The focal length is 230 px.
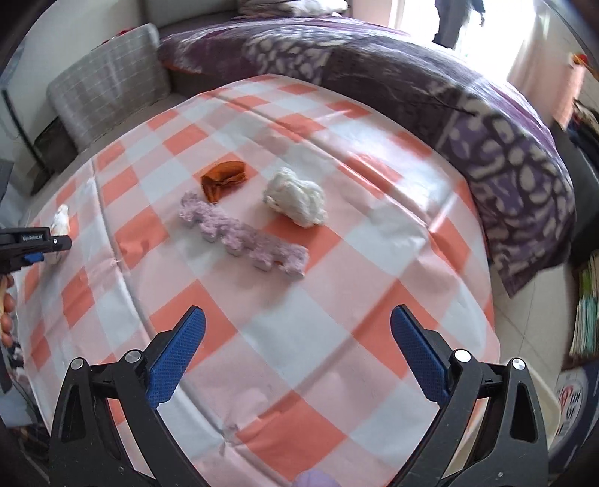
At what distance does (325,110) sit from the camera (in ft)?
0.976

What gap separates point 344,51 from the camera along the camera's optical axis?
0.320 m

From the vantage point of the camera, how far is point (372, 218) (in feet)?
0.656

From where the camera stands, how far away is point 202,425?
0.380ft

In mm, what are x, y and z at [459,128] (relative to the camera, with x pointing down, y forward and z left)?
(-180, 260, -248)

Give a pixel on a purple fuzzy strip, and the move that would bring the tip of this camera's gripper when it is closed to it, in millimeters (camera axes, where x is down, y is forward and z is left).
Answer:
[243, 236], offset (-43, 53, 46)

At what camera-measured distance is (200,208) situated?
0.196m

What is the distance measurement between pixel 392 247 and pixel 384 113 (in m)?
0.278

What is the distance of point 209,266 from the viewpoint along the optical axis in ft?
0.592

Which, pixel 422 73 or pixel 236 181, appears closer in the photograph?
pixel 236 181

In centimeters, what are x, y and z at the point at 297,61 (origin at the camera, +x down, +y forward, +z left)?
(-39.6, 38.3, 0.5)

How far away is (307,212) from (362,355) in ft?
0.371

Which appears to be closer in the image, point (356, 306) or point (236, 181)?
point (356, 306)

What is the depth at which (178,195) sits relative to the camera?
0.219 m

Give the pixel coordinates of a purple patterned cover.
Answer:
(449, 93)

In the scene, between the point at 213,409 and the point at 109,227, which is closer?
the point at 213,409

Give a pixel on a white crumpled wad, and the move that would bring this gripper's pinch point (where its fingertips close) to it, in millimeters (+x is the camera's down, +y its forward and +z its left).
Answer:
(296,200), offset (-69, 41, 4)

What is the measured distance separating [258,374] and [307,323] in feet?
0.167

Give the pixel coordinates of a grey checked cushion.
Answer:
(105, 82)

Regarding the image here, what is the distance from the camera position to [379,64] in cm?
29.4

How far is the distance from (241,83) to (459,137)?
0.410m
